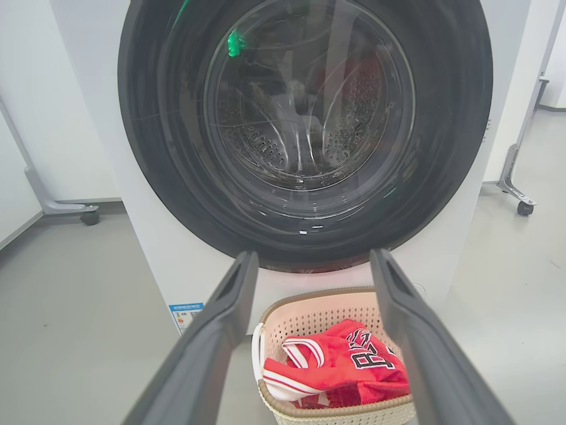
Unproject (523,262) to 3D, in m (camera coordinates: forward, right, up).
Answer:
(0.761, 0.678, -0.144)

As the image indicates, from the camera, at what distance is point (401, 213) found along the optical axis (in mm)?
427

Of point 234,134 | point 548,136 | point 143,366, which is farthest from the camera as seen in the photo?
point 548,136

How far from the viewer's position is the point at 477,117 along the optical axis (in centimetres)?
35.0

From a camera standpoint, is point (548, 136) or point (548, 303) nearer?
point (548, 303)

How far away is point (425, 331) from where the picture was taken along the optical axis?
65 millimetres

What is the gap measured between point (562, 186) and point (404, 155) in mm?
1259

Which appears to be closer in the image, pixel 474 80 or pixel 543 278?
pixel 474 80

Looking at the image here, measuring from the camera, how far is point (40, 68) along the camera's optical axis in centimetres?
84.0

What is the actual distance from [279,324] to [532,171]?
148.2 centimetres

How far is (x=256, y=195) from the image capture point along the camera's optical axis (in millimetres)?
464

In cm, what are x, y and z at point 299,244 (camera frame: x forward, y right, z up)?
(45.9, 2.6, -5.0)

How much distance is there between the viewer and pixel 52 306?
74.2 cm

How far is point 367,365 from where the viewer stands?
38.9 cm

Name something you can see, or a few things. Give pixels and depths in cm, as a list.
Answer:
- red clothes [339,372]: 39.0 cm
- cream basket [314,307]: 53.9 cm
- white washing machine [178,278]: 52.4 cm

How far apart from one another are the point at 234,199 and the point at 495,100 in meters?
0.400

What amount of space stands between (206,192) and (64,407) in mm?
463

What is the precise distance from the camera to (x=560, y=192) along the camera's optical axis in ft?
3.587
